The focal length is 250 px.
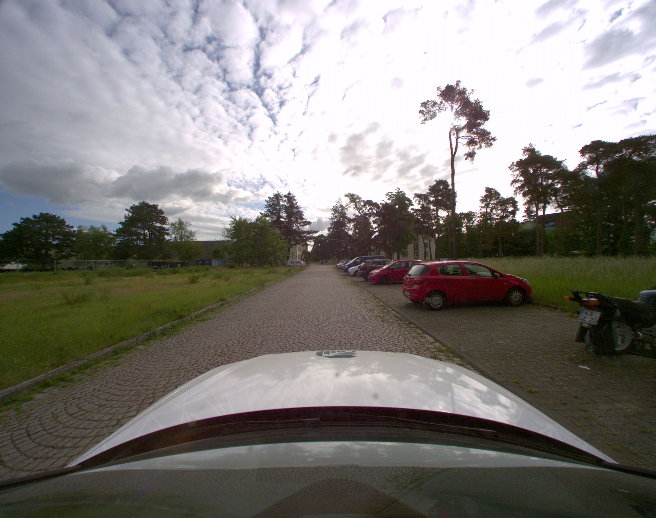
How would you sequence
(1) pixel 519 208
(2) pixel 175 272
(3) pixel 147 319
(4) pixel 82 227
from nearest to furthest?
1. (3) pixel 147 319
2. (2) pixel 175 272
3. (1) pixel 519 208
4. (4) pixel 82 227

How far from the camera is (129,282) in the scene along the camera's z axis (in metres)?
19.5

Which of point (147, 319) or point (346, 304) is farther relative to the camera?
point (346, 304)

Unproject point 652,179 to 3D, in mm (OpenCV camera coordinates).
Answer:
(42585, -10246, 32647)

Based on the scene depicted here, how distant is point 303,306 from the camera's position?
25.7 feet

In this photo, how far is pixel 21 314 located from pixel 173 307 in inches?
188

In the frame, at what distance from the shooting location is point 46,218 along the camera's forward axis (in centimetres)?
7023

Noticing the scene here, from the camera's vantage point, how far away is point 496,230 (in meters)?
72.1

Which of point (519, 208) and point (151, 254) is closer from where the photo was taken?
point (519, 208)

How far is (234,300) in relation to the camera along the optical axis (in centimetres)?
1026

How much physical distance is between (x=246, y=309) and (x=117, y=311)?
3.50 meters

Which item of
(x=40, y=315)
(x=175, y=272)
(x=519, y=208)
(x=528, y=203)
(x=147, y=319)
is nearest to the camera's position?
(x=147, y=319)

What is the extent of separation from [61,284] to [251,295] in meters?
17.0

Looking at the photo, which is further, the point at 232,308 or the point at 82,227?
the point at 82,227

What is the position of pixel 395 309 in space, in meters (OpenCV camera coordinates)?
(1.99, 1.62, 7.80)

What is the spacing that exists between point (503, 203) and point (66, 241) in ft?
405

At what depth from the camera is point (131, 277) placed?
79.0ft

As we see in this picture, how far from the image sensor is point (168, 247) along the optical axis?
67.2 meters

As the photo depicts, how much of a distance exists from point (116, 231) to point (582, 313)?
84019 mm

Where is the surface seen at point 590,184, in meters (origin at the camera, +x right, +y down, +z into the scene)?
(43.21, -12.21, 41.20)

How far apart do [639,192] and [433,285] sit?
56142 millimetres

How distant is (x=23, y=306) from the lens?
9217 mm

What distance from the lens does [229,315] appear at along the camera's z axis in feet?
23.7
